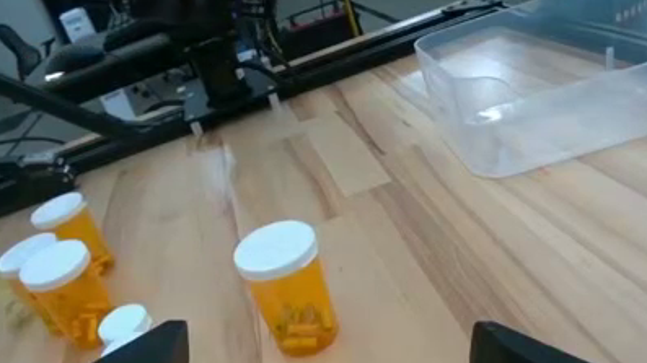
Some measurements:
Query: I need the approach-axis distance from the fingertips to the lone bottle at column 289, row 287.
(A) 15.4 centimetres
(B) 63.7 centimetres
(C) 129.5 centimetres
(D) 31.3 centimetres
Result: (A) 15.4 centimetres
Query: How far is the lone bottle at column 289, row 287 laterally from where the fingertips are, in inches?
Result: 0.4 inches to the left
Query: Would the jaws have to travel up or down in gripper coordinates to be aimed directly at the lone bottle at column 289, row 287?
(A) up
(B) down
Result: (B) down
